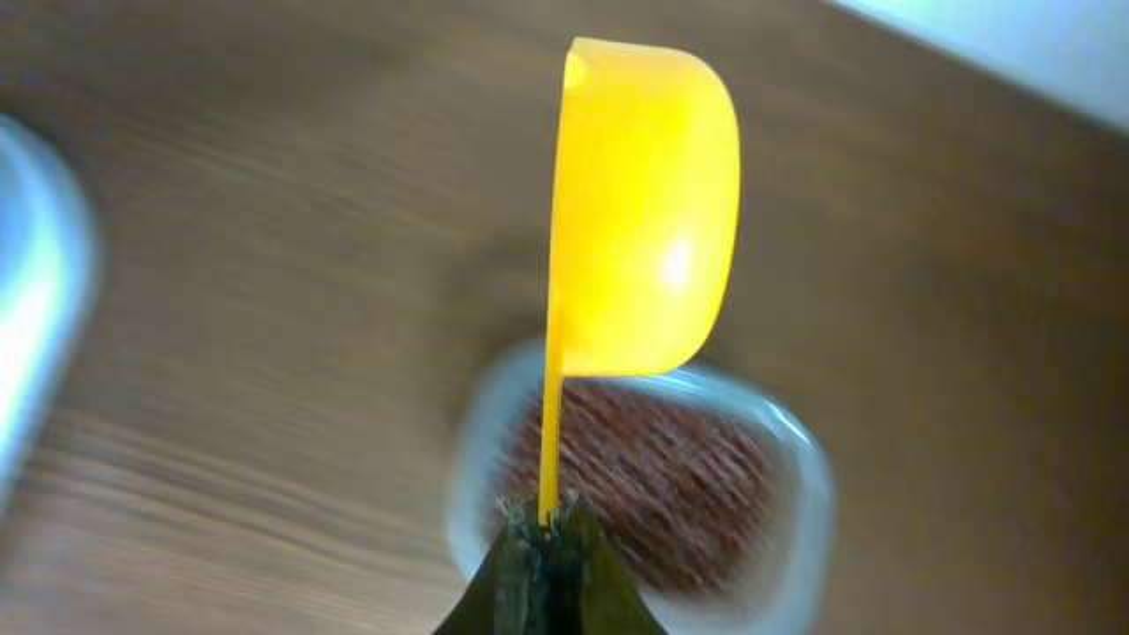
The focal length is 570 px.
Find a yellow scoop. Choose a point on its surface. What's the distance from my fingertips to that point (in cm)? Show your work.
Where the fingertips would meet: at (558, 526), depth: about 9.5 cm
Yellow scoop: at (648, 152), depth: about 9.9 cm
Forward = object depth - fingertip depth = 9.9 - 9.5 = 0.4 cm
Right of the fingertips: about 1.5 cm
Down from the fingertips: about -6.3 cm
Straight-line distance = sqrt(forward^2 + right^2 + down^2) = sqrt(0.4^2 + 1.5^2 + (-6.3)^2) = 6.5 cm
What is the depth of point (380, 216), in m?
0.313
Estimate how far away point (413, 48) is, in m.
0.330
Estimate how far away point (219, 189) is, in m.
0.299
